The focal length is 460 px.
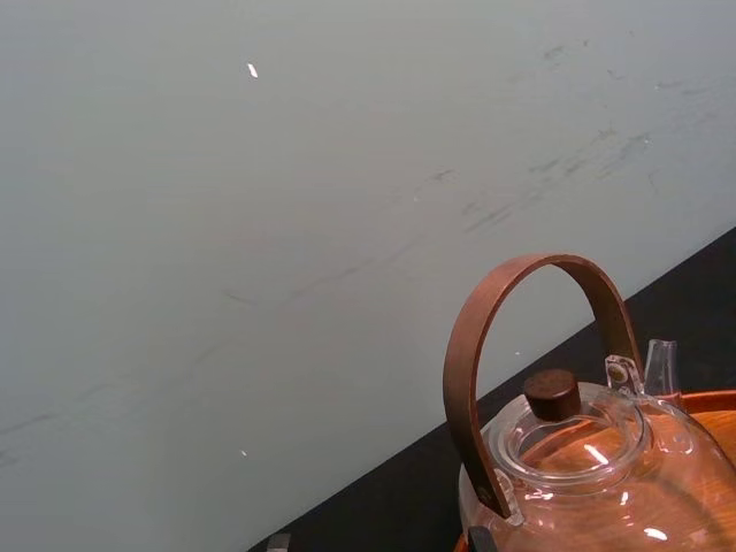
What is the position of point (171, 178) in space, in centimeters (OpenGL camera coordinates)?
(-15.6, 7.6, -35.4)

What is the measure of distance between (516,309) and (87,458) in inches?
15.72

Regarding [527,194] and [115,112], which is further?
[527,194]

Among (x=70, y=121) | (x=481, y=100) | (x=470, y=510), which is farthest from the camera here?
(x=481, y=100)

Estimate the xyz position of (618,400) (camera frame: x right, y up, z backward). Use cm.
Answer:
(11.5, -5.8, -21.1)

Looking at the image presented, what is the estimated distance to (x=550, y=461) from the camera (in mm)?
212

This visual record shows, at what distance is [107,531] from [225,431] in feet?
0.414

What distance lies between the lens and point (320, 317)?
401 mm

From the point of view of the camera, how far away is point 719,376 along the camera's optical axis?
31.9 cm

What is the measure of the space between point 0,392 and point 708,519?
44.9 centimetres

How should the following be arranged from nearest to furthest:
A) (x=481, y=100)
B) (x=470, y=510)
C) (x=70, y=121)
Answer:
(x=470, y=510) < (x=70, y=121) < (x=481, y=100)

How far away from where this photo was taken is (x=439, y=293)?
43.0cm

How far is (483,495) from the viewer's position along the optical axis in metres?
0.207

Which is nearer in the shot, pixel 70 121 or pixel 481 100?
pixel 70 121

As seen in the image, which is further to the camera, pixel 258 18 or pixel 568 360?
pixel 568 360

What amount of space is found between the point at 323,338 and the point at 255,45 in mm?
246

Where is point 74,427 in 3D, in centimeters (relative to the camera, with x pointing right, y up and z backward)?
(-23.8, -12.1, -36.1)

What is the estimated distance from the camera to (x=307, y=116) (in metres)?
0.373

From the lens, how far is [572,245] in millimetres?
470

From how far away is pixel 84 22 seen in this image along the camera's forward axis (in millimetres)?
324

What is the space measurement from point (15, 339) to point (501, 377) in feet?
1.381

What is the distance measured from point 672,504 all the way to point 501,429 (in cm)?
7.7

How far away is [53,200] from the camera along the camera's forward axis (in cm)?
33.5
